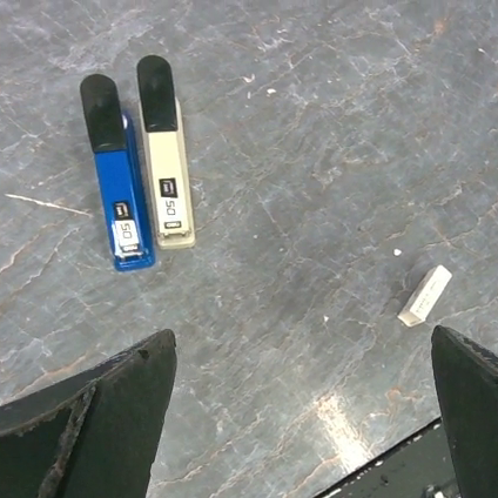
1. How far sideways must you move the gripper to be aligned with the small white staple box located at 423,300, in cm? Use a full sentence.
Measured sideways from the fingers, the position of the small white staple box located at 423,300 is 10.3cm right.
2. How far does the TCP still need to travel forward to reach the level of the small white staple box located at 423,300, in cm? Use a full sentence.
Moving straight along its axis, the tool tip reaches the level of the small white staple box located at 423,300 after 16.9cm.
